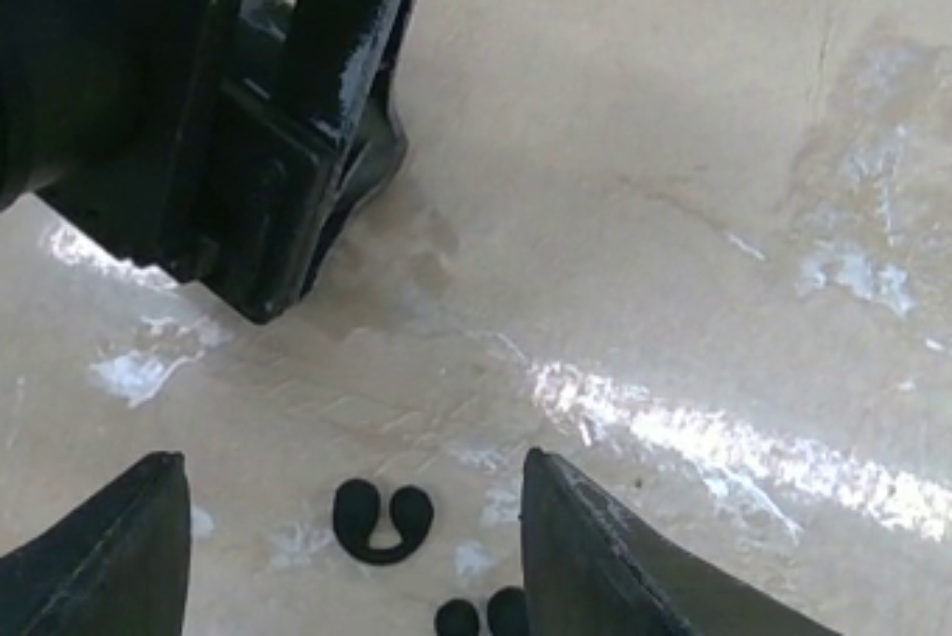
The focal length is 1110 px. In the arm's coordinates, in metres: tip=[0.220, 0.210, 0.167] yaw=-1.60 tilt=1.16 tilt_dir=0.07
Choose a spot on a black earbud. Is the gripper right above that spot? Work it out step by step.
Black earbud: pixel (354, 502)
Spot straight below the gripper: (486, 564)
Gap right in the image ≈ -0.033 m
Gap up in the image ≈ 0.016 m
Image right, in the arm's axes = (cos(yaw), sin(yaw)) = (cos(-1.60), sin(-1.60)) = (-0.029, -1.000)
Image up, in the arm's axes = (-sin(yaw), cos(yaw)) = (1.000, -0.029)
Move = gap right × image right + gap up × image up = -0.033 × (-0.029, -1.000) + 0.016 × (1.000, -0.029) = (0.017, 0.033) m
Goal = tip + move = (0.220, 0.210) + (0.017, 0.033) = (0.237, 0.243) m
Distance to move = √(0.017² + 0.033²) = 0.037 m
Lined up (within 0.02 m)? 0.037 ≥ 0.02, so no
